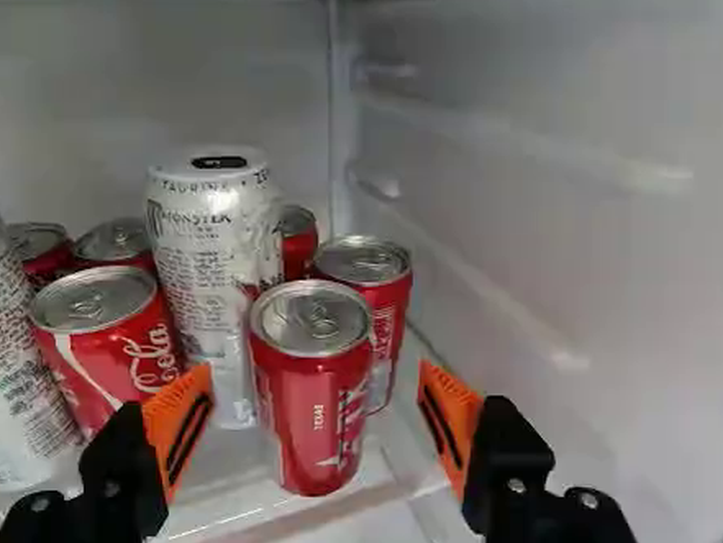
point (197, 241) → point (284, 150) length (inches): 9.2
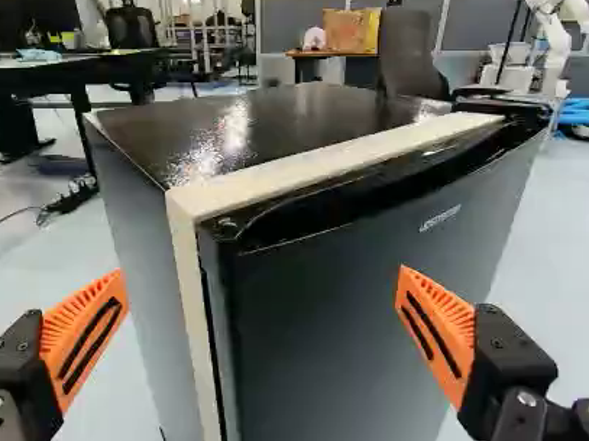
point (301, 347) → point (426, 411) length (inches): 17.5
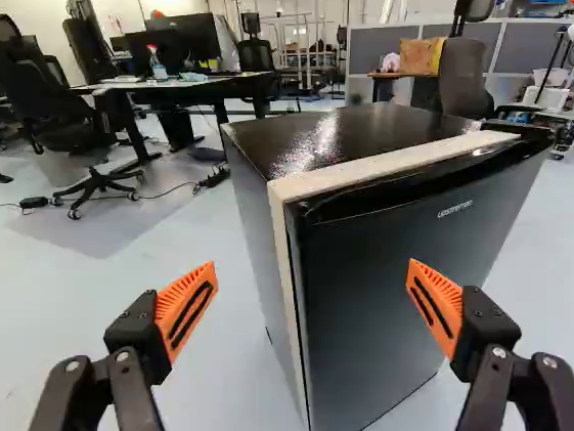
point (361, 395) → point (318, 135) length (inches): 22.0
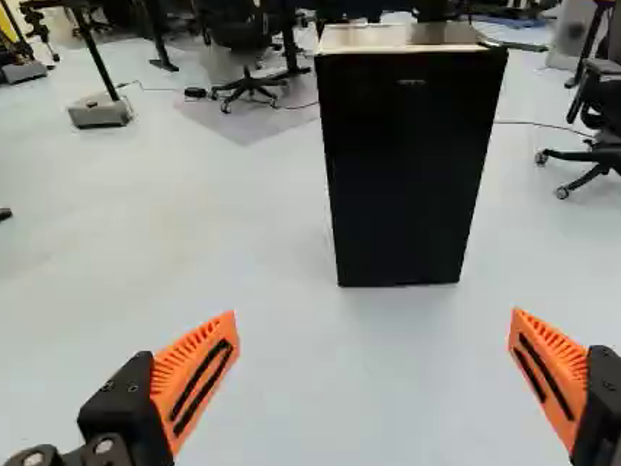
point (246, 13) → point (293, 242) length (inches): 67.1
